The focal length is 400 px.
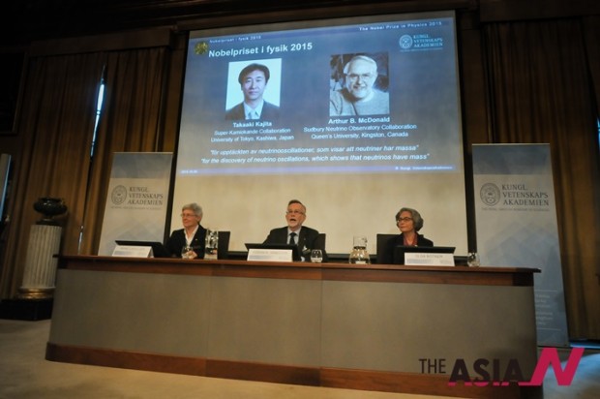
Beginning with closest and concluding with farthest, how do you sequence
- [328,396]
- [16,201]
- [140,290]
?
[328,396], [140,290], [16,201]

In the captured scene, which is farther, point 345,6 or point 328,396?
point 345,6

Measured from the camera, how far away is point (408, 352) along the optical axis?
2.25 m

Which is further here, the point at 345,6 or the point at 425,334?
the point at 345,6

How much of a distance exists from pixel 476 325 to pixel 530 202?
2.37 m

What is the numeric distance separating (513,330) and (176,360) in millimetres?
2009

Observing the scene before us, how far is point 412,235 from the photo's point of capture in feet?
11.6

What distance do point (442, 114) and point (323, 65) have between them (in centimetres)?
148

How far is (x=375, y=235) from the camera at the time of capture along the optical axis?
4281 millimetres

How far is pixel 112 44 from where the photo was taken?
5.73 metres

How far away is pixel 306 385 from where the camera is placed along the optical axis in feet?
7.54

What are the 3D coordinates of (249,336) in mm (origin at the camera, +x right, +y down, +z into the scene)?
(-313, 843, 2438)

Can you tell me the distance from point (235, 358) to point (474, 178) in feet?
10.2

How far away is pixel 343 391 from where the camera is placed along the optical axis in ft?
7.25

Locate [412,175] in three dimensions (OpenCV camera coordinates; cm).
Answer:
(123, -26, 430)

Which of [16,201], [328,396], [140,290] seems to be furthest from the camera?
[16,201]

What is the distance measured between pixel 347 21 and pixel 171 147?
2.77 meters

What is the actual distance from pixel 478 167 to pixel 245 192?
102 inches

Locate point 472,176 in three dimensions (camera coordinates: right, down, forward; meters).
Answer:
(1.89, -0.25, 4.33)

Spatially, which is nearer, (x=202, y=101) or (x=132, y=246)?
(x=132, y=246)

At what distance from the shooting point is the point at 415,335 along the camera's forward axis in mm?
2268

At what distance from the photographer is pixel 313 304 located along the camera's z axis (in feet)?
7.87

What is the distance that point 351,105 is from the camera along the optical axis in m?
4.52
